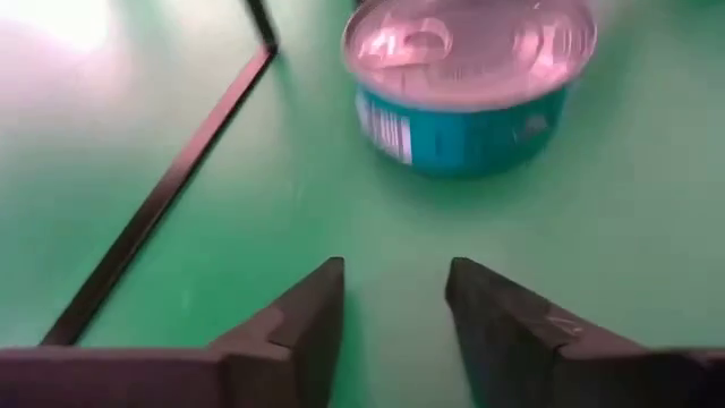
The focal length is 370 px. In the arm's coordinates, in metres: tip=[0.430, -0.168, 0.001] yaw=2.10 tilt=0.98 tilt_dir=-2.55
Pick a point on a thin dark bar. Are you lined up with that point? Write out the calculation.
Thin dark bar: at (170, 186)
Going straight down, the gripper lands at: (399, 271)
Error right in the image: about -0.089 m
Error up in the image: about 0.045 m
Image right, in the arm's axes = (cos(yaw), sin(yaw)) = (cos(2.10), sin(2.10)) = (-0.505, 0.863)
Image up, in the arm's axes = (-sin(yaw), cos(yaw)) = (-0.863, -0.505)
Move = error right * image right + error up * image up = -0.089 * (-0.505, 0.863) + 0.045 * (-0.863, -0.505) = (0.006, -0.100) m
New position = tip + move = (0.430, -0.168) + (0.006, -0.100) = (0.436, -0.268) m
Length of the move = sqrt(0.006^2 + (-0.100)^2) = 0.100 m
Lined up (within 0.02 m)? 0.100 >= 0.02, so no
